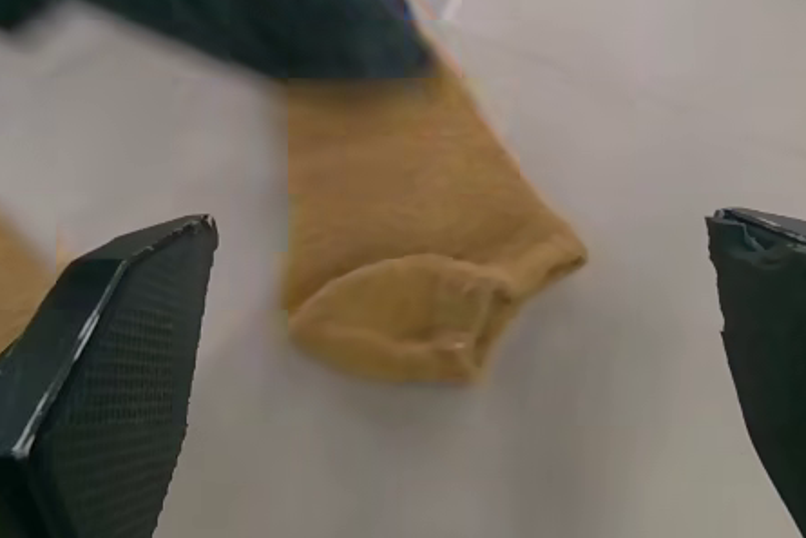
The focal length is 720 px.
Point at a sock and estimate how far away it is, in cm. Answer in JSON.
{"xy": [442, 292], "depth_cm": 18.7}
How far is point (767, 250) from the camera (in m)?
0.08
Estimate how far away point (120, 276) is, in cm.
7.3
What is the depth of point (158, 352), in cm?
8.0
